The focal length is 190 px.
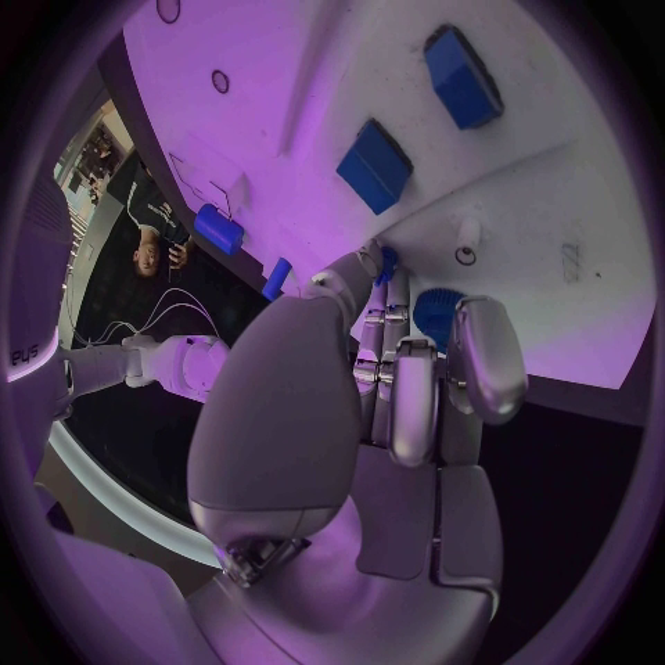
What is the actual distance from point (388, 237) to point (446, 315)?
0.189 ft

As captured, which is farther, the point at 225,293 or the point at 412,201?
the point at 225,293

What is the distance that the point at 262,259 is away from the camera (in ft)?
0.856

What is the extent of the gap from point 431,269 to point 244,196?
0.525 feet

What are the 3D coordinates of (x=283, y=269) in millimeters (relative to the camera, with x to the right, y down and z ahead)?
(-52, -51, 182)

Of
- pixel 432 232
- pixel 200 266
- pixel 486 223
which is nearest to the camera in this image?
pixel 486 223

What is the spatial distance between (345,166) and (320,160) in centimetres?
3.1

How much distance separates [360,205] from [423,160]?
42 millimetres

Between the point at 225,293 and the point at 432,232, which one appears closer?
the point at 432,232

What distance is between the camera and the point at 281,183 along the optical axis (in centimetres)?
10.9

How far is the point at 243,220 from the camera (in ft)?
0.604

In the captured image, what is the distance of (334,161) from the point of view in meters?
0.072

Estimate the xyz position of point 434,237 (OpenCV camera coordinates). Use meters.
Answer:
(0.053, -0.040, 0.086)

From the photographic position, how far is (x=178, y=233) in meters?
0.825

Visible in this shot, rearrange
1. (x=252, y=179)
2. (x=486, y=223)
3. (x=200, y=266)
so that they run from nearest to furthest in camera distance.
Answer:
(x=486, y=223) < (x=252, y=179) < (x=200, y=266)

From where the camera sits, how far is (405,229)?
9.4cm

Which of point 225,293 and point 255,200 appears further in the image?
point 225,293

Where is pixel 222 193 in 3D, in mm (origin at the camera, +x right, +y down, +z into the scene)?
(-86, -85, 113)

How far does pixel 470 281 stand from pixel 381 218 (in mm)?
61

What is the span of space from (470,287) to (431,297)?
0.029 m

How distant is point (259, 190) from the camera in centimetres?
12.6

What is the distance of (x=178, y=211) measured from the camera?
310 millimetres

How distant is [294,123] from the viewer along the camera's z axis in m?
0.068
